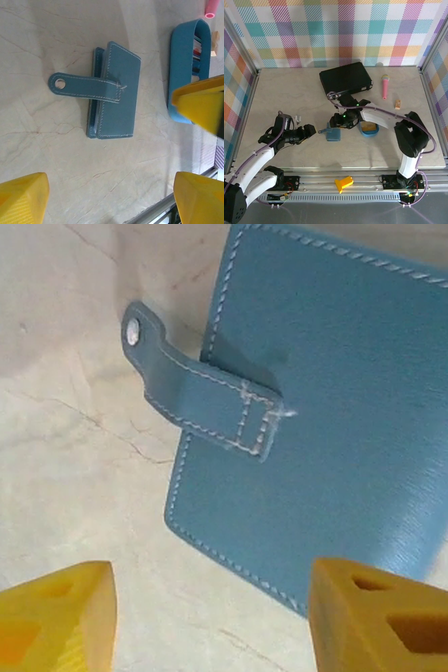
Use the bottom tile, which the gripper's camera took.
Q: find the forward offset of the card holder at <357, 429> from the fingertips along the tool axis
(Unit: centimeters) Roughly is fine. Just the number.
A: 5
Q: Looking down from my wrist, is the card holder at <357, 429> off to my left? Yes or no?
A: no
